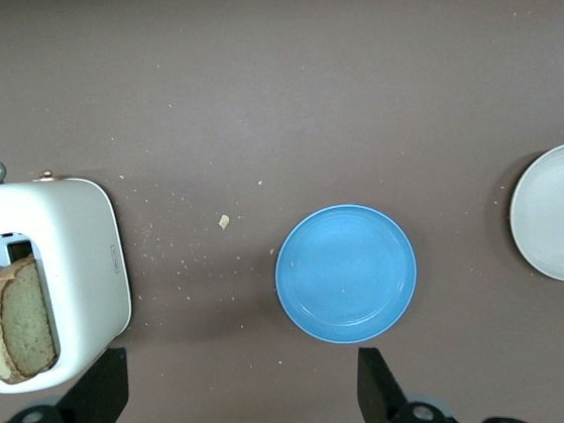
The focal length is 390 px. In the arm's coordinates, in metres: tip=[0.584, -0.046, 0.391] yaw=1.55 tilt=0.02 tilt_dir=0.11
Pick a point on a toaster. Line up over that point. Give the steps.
Toaster: pixel (58, 219)
Going straight down, the gripper lands at: (261, 222)
Gap right in the picture: about -0.211 m
Gap up in the picture: about 0.028 m
Picture right, in the arm's axes = (cos(yaw), sin(yaw)) = (cos(1.55), sin(1.55)) = (0.021, 1.000)
Picture up, in the arm's axes = (-sin(yaw), cos(yaw)) = (-1.000, 0.021)
Move = gap right * picture right + gap up * picture up = -0.211 * (0.021, 1.000) + 0.028 * (-1.000, 0.021) = (-0.032, -0.210) m
Target = tip + move = (0.584, -0.046) + (-0.032, -0.210) = (0.552, -0.256) m
Length of the move = sqrt((-0.032)^2 + (-0.210)^2) = 0.212 m
Already lined up (within 0.02 m)? 0.212 >= 0.02, so no
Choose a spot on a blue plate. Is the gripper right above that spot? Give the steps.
Blue plate: pixel (347, 259)
Going straight down, the gripper lands at: (261, 222)
Gap right in the picture: about 0.123 m
Gap up in the picture: about -0.056 m
Picture right, in the arm's axes = (cos(yaw), sin(yaw)) = (cos(1.55), sin(1.55)) = (0.021, 1.000)
Picture up, in the arm's axes = (-sin(yaw), cos(yaw)) = (-1.000, 0.021)
Move = gap right * picture right + gap up * picture up = 0.123 * (0.021, 1.000) + (-0.056) * (-1.000, 0.021) = (0.059, 0.122) m
Target = tip + move = (0.584, -0.046) + (0.059, 0.122) = (0.643, 0.076) m
Length of the move = sqrt(0.059^2 + 0.122^2) = 0.136 m
Lined up (within 0.02 m)? 0.136 >= 0.02, so no
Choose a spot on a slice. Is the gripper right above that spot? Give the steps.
Slice: pixel (13, 312)
Going straight down, the gripper lands at: (261, 222)
Gap right in the picture: about -0.224 m
Gap up in the picture: about -0.050 m
Picture right, in the arm's axes = (cos(yaw), sin(yaw)) = (cos(1.55), sin(1.55)) = (0.021, 1.000)
Picture up, in the arm's axes = (-sin(yaw), cos(yaw)) = (-1.000, 0.021)
Move = gap right * picture right + gap up * picture up = -0.224 * (0.021, 1.000) + (-0.050) * (-1.000, 0.021) = (0.045, -0.225) m
Target = tip + move = (0.584, -0.046) + (0.045, -0.225) = (0.629, -0.271) m
Length of the move = sqrt(0.045^2 + (-0.225)^2) = 0.229 m
Lined up (within 0.02 m)? 0.229 >= 0.02, so no
